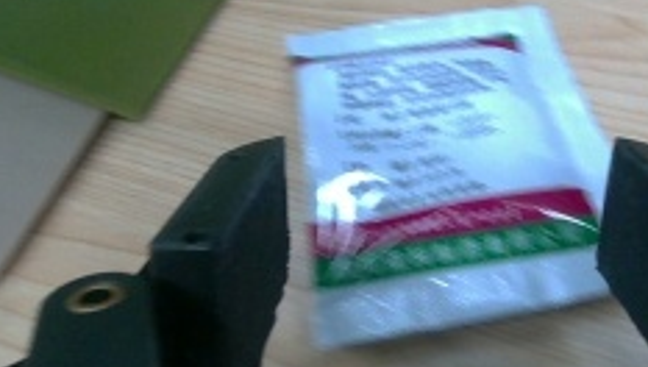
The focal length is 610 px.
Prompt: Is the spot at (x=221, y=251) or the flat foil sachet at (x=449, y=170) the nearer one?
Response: spot at (x=221, y=251)

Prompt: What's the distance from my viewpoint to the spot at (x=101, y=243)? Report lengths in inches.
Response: 5.6

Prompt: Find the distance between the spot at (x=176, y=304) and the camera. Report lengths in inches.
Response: 2.8

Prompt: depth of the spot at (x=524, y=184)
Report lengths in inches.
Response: 4.8

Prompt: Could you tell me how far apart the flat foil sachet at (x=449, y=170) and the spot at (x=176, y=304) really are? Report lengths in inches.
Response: 2.8

